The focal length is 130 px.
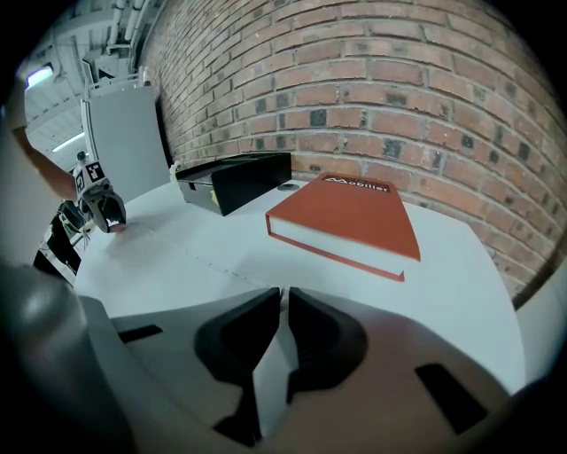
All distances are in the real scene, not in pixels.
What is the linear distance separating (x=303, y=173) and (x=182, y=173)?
33.8 cm

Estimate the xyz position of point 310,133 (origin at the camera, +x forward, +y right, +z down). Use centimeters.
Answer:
(30.3, 7.1, -23.6)

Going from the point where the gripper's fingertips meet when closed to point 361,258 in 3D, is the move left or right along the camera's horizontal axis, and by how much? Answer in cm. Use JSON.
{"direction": "right", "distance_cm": 8.7}

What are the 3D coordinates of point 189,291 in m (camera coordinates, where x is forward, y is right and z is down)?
(0.115, -0.099, 0.071)

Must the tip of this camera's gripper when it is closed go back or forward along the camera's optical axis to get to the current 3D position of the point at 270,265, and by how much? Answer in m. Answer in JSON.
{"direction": "forward", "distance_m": 0.035}

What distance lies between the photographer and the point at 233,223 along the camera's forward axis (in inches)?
8.43

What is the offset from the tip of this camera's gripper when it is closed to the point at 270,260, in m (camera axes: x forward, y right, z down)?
(0.041, -0.007, -0.013)

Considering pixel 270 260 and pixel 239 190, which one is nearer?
pixel 270 260

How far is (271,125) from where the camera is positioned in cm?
34.4

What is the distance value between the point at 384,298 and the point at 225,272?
16.4 cm

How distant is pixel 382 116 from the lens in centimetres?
19.6

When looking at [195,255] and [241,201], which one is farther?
[241,201]

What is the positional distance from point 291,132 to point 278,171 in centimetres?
12.0

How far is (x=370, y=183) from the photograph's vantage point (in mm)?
241

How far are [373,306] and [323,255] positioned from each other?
2.83 inches

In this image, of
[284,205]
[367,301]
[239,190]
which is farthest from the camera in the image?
[239,190]

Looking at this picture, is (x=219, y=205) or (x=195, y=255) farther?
(x=219, y=205)

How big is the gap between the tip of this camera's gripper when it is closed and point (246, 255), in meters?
0.063

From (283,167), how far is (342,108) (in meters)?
0.208

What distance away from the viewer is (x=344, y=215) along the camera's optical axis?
0.153 m

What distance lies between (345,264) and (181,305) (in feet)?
0.584

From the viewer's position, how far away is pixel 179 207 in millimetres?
298

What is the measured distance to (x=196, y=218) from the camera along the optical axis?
23.8cm

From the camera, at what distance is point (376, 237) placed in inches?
4.60

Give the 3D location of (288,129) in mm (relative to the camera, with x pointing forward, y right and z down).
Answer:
(325, 14, -266)

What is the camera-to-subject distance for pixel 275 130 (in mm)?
347

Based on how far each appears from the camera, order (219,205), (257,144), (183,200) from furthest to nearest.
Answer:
(257,144)
(183,200)
(219,205)
